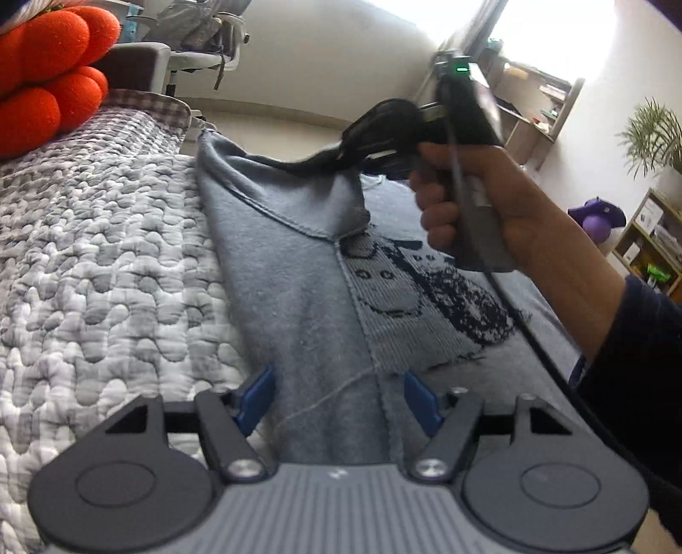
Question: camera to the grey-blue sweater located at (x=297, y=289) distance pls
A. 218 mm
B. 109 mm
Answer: A. 218 mm

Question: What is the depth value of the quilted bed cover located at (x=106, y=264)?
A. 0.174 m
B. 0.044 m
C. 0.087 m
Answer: A. 0.174 m

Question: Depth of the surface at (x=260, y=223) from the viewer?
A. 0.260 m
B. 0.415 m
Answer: A. 0.260 m

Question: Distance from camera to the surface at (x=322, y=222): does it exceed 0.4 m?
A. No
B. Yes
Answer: A. No

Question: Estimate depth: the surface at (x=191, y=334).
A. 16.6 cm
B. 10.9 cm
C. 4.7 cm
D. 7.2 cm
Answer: A. 16.6 cm

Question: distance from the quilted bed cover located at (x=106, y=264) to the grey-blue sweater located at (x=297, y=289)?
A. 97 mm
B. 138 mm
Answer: B. 138 mm

